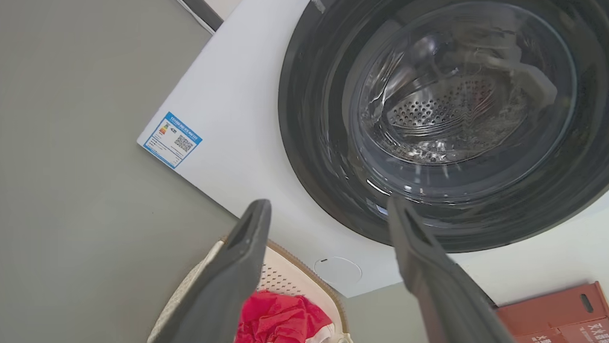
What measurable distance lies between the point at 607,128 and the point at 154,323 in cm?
71.7

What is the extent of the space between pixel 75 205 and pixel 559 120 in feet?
2.44

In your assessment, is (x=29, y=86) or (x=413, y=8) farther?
(x=29, y=86)

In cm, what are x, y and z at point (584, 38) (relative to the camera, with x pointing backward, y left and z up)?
(-30.4, -33.1, 15.7)

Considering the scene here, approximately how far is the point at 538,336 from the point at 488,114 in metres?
1.69

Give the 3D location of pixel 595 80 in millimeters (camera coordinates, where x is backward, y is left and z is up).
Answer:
(-324, -365, 115)

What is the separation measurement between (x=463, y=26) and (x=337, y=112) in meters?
0.20

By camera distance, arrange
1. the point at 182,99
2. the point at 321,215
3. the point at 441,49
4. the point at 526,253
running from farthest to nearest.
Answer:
the point at 526,253 > the point at 321,215 > the point at 182,99 > the point at 441,49

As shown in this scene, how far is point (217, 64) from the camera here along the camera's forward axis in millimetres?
441

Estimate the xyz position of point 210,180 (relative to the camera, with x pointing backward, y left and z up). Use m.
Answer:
(-0.603, 0.184, -0.018)

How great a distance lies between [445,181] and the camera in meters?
0.51

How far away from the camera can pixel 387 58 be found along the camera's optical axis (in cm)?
40.3

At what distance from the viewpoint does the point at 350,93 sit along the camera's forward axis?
426mm

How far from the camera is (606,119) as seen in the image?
339mm

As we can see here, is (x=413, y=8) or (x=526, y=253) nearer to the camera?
(x=413, y=8)

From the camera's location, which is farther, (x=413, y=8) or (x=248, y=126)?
(x=248, y=126)

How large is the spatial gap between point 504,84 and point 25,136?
0.74 metres

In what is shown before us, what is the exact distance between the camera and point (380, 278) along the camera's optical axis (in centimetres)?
69.0

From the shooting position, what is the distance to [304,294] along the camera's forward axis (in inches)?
22.90

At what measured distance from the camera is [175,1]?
88.6cm

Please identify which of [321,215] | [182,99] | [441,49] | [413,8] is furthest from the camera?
[321,215]

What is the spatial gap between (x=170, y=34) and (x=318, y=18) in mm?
644

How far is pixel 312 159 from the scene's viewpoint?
19.07 inches
